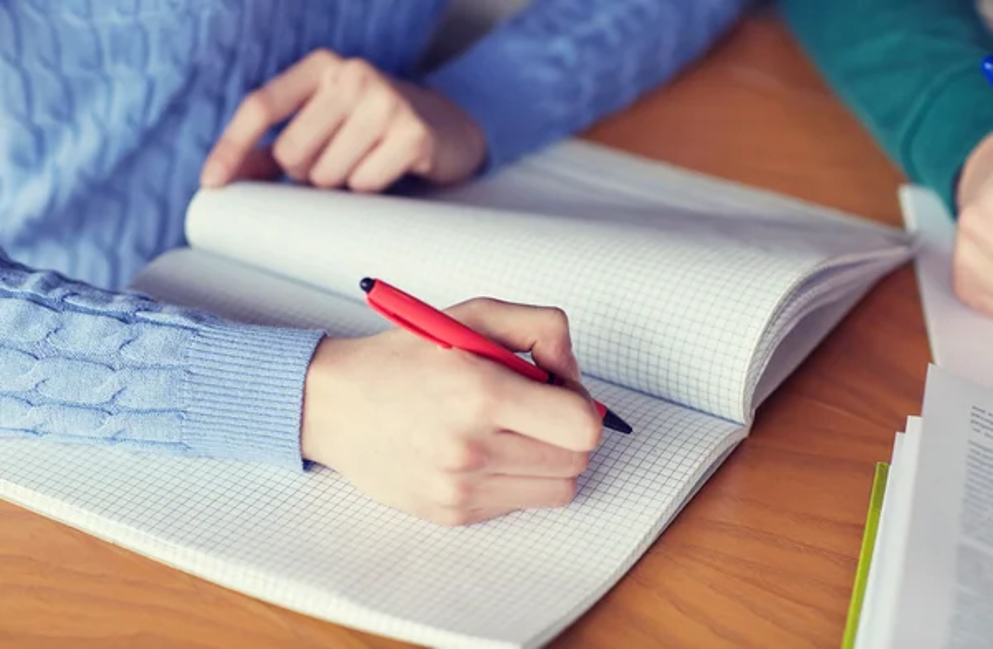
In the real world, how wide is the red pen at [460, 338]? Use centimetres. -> 1.0 centimetres
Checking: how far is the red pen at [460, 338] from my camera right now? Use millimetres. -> 684 millimetres
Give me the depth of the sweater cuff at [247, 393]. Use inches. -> 28.2 inches
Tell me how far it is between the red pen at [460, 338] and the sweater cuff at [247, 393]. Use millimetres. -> 96 millimetres
